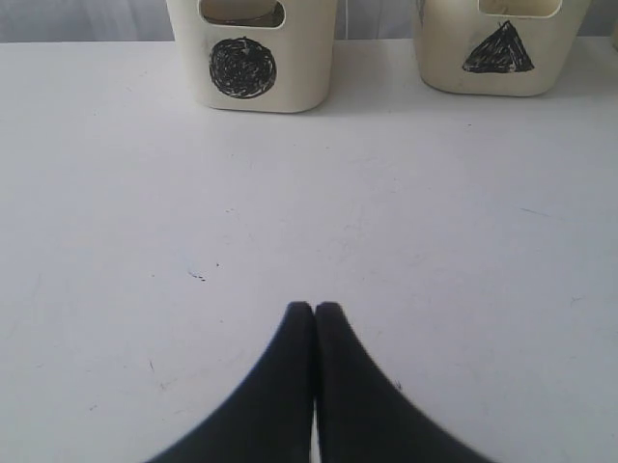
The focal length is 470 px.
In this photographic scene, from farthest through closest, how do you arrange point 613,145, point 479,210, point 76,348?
point 613,145 → point 479,210 → point 76,348

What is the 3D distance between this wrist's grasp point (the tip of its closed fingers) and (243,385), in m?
0.042

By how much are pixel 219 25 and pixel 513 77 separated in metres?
0.303

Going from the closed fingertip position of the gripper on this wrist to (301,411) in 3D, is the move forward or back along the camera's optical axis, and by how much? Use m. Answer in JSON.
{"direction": "back", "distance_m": 0.048}

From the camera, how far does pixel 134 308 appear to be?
12.07 inches

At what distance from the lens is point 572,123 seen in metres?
0.498

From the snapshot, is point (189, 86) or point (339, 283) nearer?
point (339, 283)

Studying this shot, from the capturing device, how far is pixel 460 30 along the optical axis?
0.484 m

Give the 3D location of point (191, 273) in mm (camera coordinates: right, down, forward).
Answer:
(-80, 44, 330)

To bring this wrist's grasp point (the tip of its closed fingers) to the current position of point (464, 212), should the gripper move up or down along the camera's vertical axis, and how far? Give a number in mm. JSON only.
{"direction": "up", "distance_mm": 30}

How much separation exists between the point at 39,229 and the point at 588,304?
0.393 metres

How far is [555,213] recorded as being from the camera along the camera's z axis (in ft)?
1.267

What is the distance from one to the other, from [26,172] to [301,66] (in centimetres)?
26.8

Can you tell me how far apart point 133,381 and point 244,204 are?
0.165 m

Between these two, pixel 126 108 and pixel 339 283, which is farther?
pixel 126 108

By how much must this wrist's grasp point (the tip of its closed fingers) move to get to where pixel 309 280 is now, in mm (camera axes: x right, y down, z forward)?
(0, 16, 206)

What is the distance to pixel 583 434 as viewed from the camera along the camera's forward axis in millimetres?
248

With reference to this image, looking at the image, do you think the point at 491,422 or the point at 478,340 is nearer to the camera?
the point at 491,422

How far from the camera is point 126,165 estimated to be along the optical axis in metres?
0.432

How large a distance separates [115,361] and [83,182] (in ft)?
0.626

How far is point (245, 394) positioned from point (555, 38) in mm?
506

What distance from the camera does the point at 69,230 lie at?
1.192ft

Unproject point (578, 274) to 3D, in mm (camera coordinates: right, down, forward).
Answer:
(189, 45, 335)

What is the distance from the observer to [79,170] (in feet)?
1.396

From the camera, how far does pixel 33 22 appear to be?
71.3 cm

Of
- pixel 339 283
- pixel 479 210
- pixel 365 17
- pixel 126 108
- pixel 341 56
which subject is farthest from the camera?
pixel 365 17

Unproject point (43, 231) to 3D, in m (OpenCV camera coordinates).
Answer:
(-0.199, 0.016, 0.363)
